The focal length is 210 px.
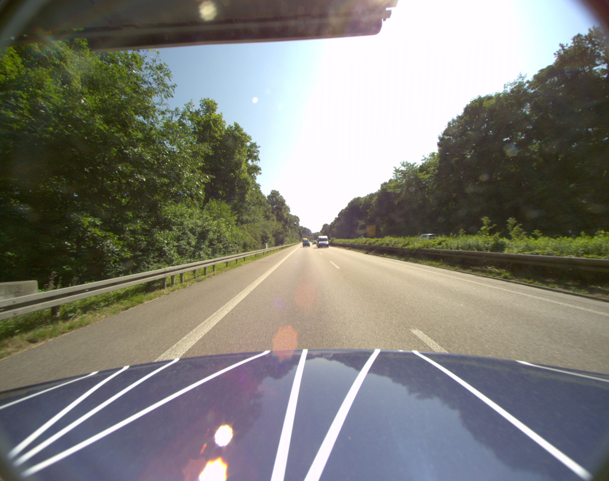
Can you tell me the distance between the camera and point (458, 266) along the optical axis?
9.92m

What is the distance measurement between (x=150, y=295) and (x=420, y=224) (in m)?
47.8

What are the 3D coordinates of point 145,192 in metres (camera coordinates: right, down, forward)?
(-7.58, -2.36, 10.14)

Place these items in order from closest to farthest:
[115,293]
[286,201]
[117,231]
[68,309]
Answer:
[68,309], [115,293], [117,231], [286,201]

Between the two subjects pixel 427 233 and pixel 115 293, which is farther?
pixel 427 233

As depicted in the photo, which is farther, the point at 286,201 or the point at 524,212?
the point at 286,201

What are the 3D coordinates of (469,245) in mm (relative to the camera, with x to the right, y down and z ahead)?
(7528, 137, 9829)

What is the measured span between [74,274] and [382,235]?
72292 millimetres

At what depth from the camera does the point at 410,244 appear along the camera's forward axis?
15053 mm

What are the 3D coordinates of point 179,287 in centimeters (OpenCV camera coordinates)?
(-482, 170, 819)

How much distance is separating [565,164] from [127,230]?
130ft

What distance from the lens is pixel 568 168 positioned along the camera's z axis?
2212 centimetres

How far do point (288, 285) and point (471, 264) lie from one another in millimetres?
7907

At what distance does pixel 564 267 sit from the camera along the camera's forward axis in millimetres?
5671

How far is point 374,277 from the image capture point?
30.3 feet

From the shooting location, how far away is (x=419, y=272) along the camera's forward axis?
32.5ft

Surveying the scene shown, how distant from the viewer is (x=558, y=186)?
69.4 ft

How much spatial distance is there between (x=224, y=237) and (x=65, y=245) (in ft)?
34.3

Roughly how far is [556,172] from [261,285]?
3260cm

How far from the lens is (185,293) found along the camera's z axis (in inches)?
285

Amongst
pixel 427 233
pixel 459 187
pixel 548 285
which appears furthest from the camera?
pixel 427 233

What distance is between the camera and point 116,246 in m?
7.09

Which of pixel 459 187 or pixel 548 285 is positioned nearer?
pixel 548 285
